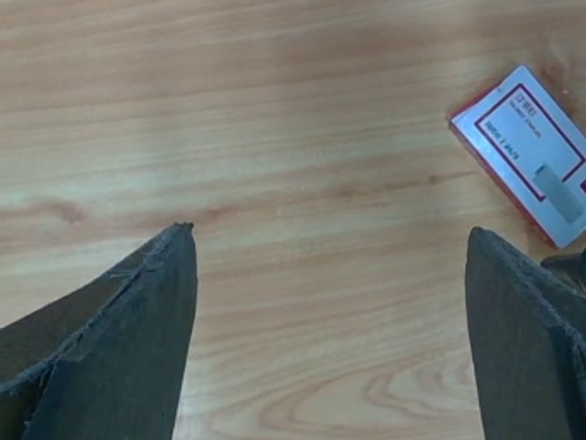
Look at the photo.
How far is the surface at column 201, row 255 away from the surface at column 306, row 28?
It's about 4.1 in.
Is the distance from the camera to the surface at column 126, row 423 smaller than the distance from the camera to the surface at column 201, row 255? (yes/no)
Yes.
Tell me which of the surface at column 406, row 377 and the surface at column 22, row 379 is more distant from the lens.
The surface at column 406, row 377 is the farther one.
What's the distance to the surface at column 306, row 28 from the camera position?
Around 11.9 in.
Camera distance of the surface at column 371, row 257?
The surface at column 371, row 257 sits about 12.0 in away.
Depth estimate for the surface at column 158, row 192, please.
Its depth is about 11.8 in.
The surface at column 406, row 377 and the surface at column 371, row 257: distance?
I'd say 2.0 in.
